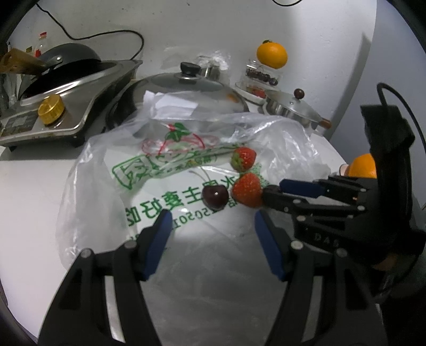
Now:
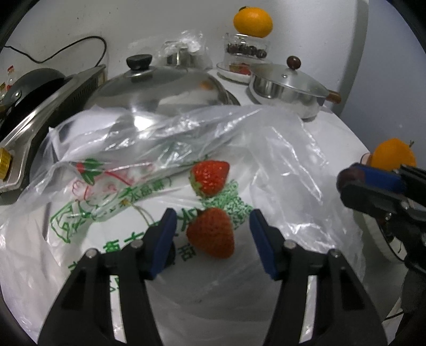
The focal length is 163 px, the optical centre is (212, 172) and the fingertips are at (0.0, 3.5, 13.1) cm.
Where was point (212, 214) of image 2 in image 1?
[249, 176]
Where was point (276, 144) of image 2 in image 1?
[288, 142]
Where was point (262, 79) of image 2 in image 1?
[274, 103]
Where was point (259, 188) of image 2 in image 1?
[274, 171]
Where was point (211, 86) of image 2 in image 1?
[237, 100]
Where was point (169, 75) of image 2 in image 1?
[210, 85]
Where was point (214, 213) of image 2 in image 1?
[251, 176]
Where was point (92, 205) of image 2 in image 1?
[160, 161]
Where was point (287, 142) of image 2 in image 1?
[294, 142]
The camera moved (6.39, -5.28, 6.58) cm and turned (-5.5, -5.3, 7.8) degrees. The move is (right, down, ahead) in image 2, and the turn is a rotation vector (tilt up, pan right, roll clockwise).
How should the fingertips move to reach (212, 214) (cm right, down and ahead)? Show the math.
Match in image 1: (249, 176)
Lens distortion: small
With the camera's turn undone = (249, 176) rotated by (5.5, 5.3, -7.8) degrees = (265, 154)
Parallax in y = 154 - 214 = -60 px
Pixels from centre = 154 - 172 = -18 px
Depth = (focal length * move down - pixels from centre * move ahead) / parallax = (163 * (-5.28) - (-18) * 6.58) / (-60) = (-860.64 - (-118.44)) / (-60) = -742.2 / (-60) = 12.4 cm
Right of the camera = (x - centre x) * depth / focal length = (212 - 212) * 12.4 / 163 = 0.0 cm
Down from the camera = (y - centre y) * depth / focal length = (214 - 172) * 12.4 / 163 = 3.2 cm
Offset = (right, down, depth) - fingertips = (0.0, 3.2, 12.4) - (0.0, 3.5, 13.1) = (0.0, -0.3, -0.7) cm
Between the fingers? yes
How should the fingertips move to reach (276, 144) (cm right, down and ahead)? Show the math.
Match in image 1: (288, 142)
Lens distortion: too large to triangulate
Depth by eye ≈ 12.0 cm
Right of the camera ≈ 5.0 cm
Down from the camera ≈ -2.2 cm
Offset = (right, down, depth) - fingertips = (5.0, -2.2, 12.0) - (0.0, 3.5, 13.1) = (5.0, -5.7, -1.1) cm
Between the fingers? no
